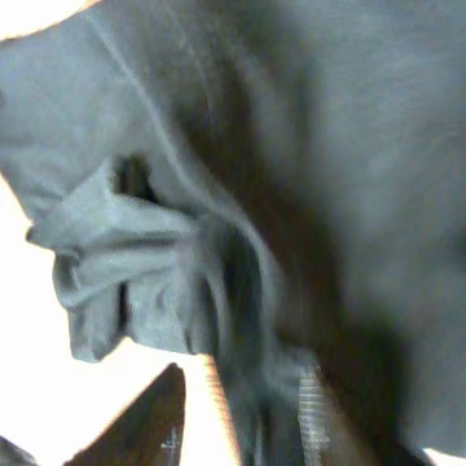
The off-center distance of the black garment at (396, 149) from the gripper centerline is 5.8 cm right.
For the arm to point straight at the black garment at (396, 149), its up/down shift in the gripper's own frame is 3.3 cm up.
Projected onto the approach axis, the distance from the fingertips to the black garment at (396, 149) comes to 8.9 cm.
